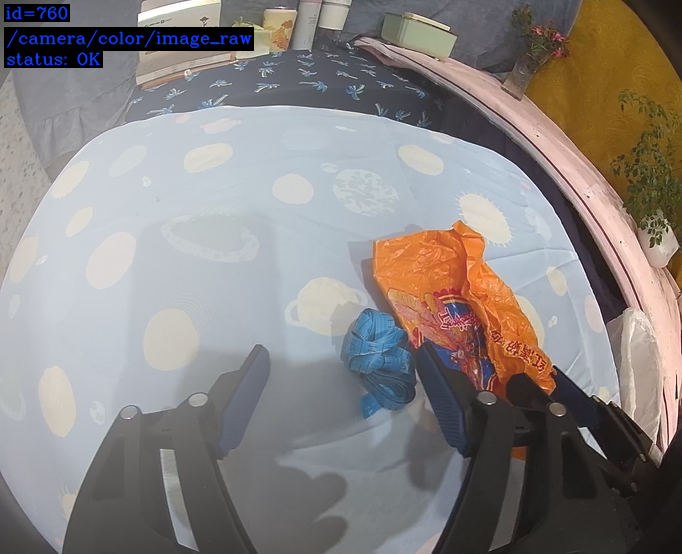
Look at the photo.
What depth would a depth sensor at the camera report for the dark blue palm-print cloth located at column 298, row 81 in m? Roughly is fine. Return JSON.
{"estimate_m": 0.37}
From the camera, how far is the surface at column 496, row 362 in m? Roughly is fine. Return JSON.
{"estimate_m": 0.13}
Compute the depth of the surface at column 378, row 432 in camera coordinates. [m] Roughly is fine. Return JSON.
{"estimate_m": 0.11}
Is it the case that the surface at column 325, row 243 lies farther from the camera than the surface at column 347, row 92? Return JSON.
{"estimate": false}
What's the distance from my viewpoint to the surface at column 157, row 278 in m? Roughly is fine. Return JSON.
{"estimate_m": 0.13}
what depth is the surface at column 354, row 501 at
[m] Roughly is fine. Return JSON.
{"estimate_m": 0.09}
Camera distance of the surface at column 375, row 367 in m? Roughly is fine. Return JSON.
{"estimate_m": 0.11}
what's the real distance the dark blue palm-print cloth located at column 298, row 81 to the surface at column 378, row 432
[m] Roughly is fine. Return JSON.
{"estimate_m": 0.51}
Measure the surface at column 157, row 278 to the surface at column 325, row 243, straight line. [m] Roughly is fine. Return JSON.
{"estimate_m": 0.11}
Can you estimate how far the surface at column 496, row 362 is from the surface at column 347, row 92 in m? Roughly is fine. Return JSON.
{"estimate_m": 0.49}
